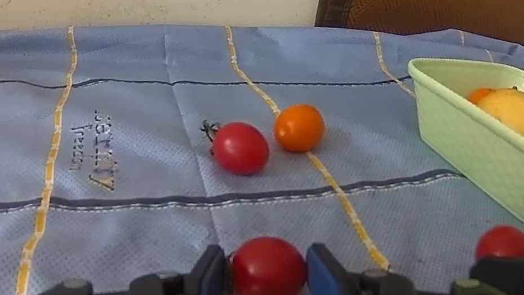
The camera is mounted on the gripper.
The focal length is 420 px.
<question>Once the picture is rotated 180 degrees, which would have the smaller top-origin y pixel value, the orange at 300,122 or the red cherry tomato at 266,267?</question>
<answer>the red cherry tomato</answer>
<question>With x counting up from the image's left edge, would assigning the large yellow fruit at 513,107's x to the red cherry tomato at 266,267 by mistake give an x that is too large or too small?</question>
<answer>too large</answer>
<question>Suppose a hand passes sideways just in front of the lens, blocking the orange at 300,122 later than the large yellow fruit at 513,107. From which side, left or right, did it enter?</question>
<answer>right</answer>
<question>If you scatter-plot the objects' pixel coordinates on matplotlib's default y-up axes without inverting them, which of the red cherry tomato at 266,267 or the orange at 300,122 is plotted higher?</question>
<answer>the red cherry tomato</answer>
